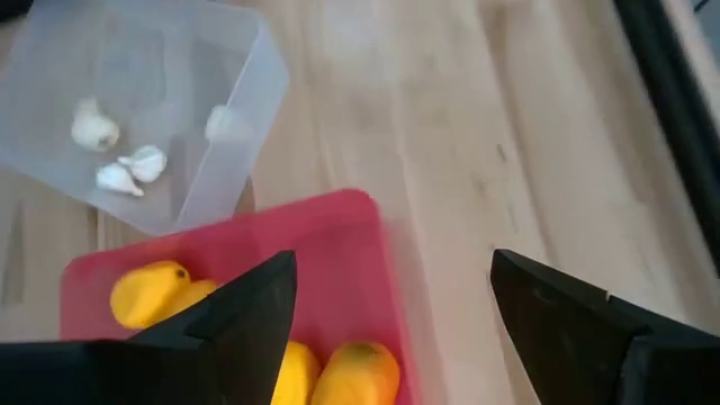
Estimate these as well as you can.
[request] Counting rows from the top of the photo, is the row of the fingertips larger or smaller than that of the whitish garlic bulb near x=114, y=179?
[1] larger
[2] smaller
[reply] 1
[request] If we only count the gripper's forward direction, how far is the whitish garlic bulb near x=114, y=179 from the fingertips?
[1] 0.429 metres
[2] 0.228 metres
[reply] 2
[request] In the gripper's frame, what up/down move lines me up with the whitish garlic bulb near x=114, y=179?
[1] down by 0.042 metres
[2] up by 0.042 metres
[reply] 1
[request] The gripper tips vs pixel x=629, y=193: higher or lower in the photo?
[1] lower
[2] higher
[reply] 1
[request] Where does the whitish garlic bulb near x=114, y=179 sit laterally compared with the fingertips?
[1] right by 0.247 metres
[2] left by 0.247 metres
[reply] 2
